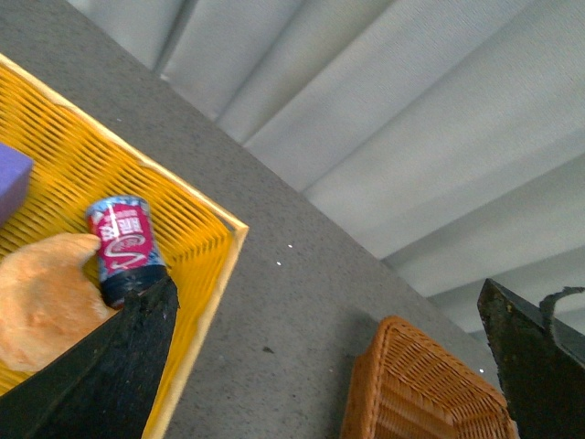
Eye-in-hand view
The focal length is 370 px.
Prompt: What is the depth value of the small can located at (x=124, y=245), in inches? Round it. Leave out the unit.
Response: 10

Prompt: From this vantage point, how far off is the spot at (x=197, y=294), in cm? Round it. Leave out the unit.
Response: 29

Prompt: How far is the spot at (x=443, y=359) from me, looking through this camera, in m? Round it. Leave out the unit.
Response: 0.43

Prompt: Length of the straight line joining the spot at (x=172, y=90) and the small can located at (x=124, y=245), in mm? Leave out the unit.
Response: 249

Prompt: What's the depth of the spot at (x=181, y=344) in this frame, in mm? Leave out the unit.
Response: 256

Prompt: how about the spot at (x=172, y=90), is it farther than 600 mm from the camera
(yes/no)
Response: No

